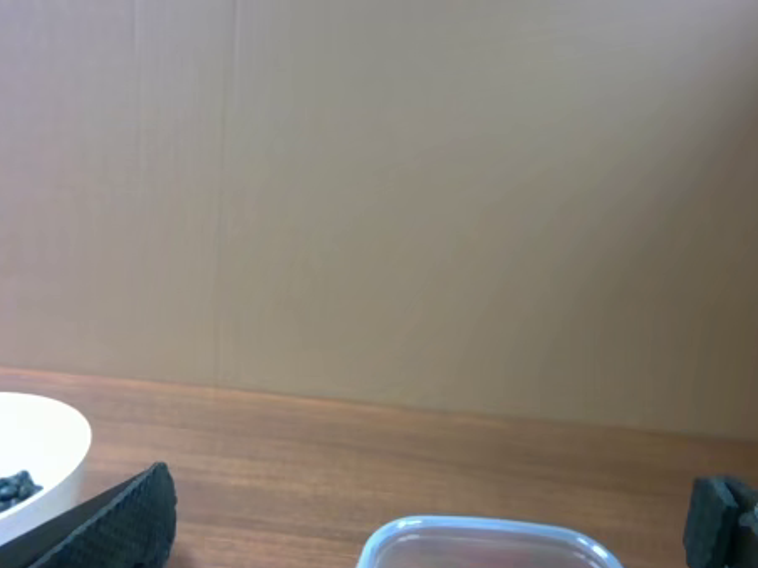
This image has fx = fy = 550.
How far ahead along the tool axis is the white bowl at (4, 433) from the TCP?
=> 23 centimetres
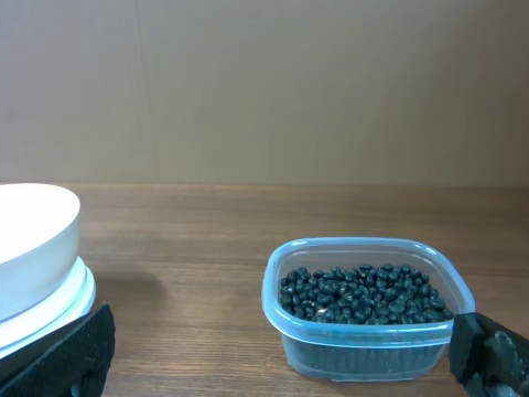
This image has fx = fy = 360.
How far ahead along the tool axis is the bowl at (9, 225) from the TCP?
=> 25 centimetres
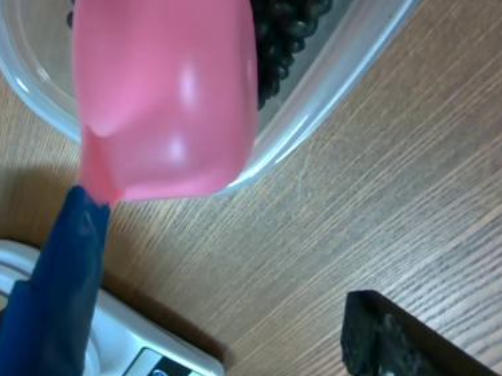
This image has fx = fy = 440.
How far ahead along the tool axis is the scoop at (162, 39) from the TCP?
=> 3 centimetres
